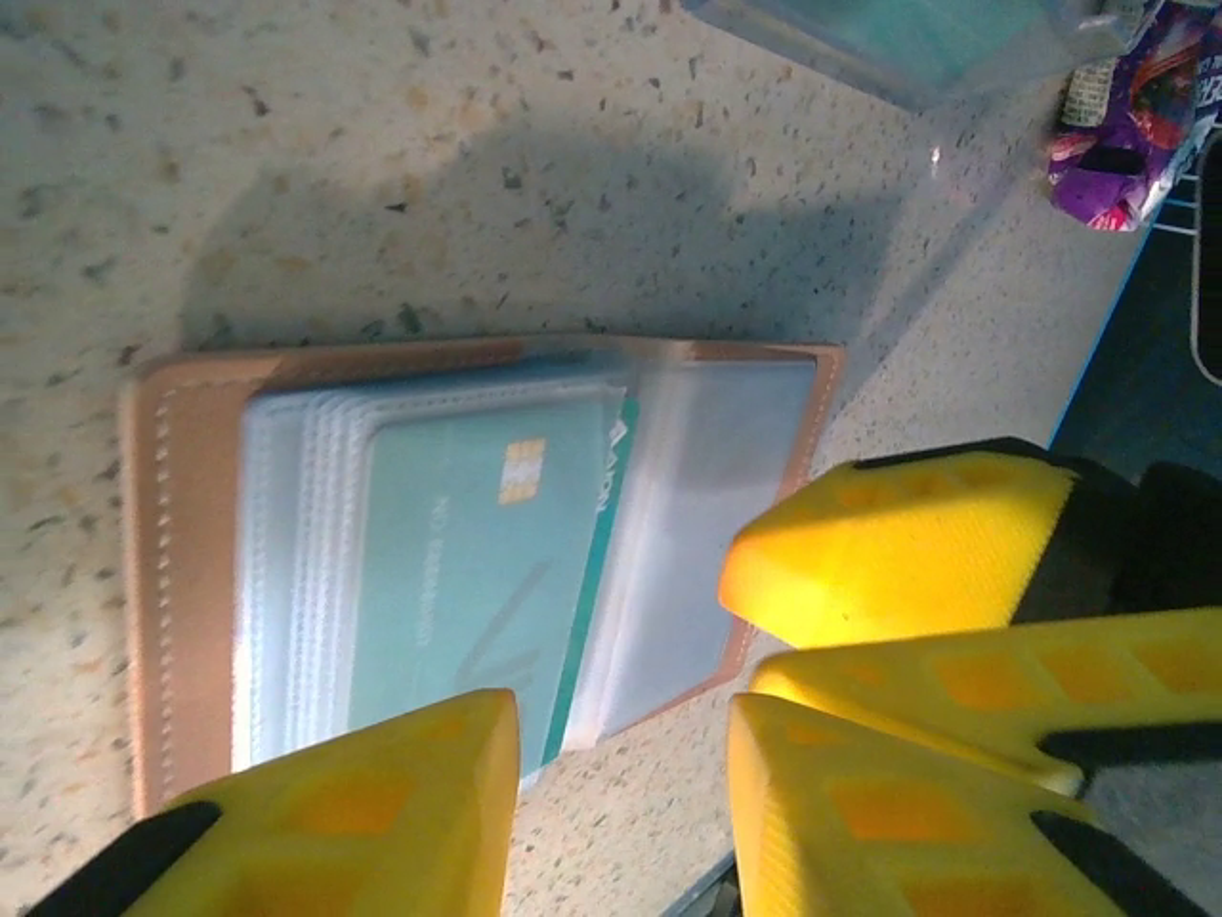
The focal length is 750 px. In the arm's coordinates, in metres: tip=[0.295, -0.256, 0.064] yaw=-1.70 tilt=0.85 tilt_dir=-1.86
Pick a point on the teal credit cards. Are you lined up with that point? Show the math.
Teal credit cards: pixel (459, 574)
Going straight down, the gripper lands at: (435, 585)
Error right in the image ~ 0.004 m
Error up in the image ~ 0.000 m
Image right, in the arm's axes = (cos(yaw), sin(yaw)) = (cos(-1.70), sin(-1.70)) = (-0.129, -0.992)
Image up, in the arm's axes = (-sin(yaw), cos(yaw)) = (0.992, -0.129)
Move = error right * image right + error up * image up = 0.004 * (-0.129, -0.992) + 0.000 * (0.992, -0.129) = (-0.001, -0.004) m
Goal = tip + move = (0.295, -0.256) + (-0.001, -0.004) = (0.294, -0.260) m
Distance to move = sqrt((-0.001)**2 + (-0.004)**2) = 0.004 m
Lined up (within 0.02 m)? 0.004 < 0.02, so yes
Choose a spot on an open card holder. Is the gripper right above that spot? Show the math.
Open card holder: pixel (163, 574)
Going straight down, the gripper lands at: (435, 585)
Error right in the image ~ -0.032 m
Error up in the image ~ 0.019 m
Image right, in the arm's axes = (cos(yaw), sin(yaw)) = (cos(-1.70), sin(-1.70)) = (-0.129, -0.992)
Image up, in the arm's axes = (-sin(yaw), cos(yaw)) = (0.992, -0.129)
Move = error right * image right + error up * image up = -0.032 * (-0.129, -0.992) + 0.019 * (0.992, -0.129) = (0.023, 0.029) m
Goal = tip + move = (0.295, -0.256) + (0.023, 0.029) = (0.318, -0.227) m
Distance to move = sqrt(0.023**2 + 0.029**2) = 0.037 m
Lined up (within 0.02 m)? 0.037 >= 0.02, so no
